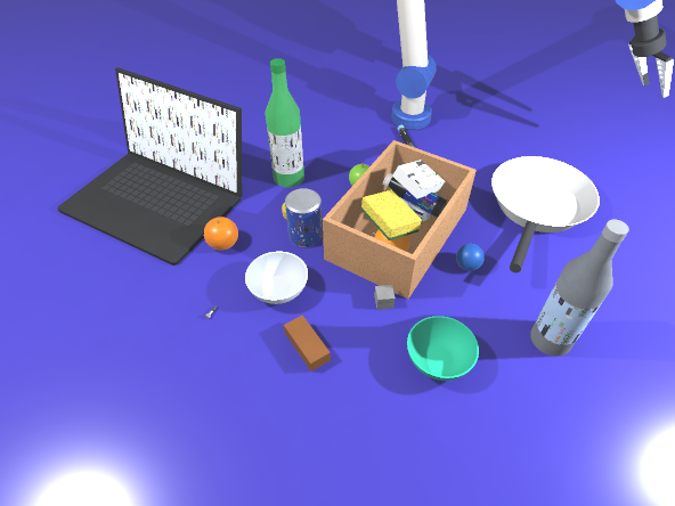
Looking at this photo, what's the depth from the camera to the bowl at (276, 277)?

103.4 centimeters.

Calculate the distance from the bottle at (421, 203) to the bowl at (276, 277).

34.0 centimeters.

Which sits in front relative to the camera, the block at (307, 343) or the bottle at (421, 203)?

The block.

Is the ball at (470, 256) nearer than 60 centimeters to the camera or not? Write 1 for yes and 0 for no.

0

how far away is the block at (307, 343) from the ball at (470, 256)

37.2 centimeters.

